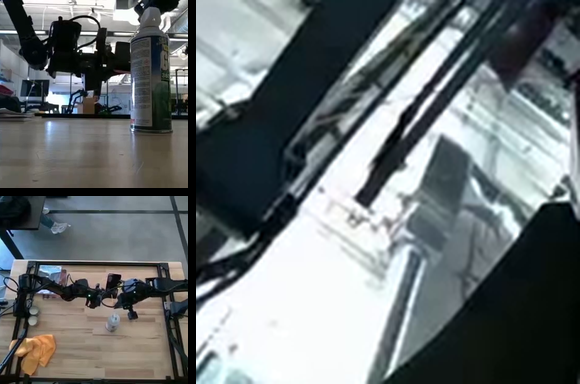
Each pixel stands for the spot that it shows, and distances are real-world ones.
The direct distance between the spot at (x=280, y=79) and the spot at (x=236, y=180) works out to 75 mm.
The distance of the spot at (x=268, y=358) from the spot at (x=476, y=372) is about 3174 mm.
As far as I can tell, the spot at (x=236, y=180) is 531 mm from the camera.
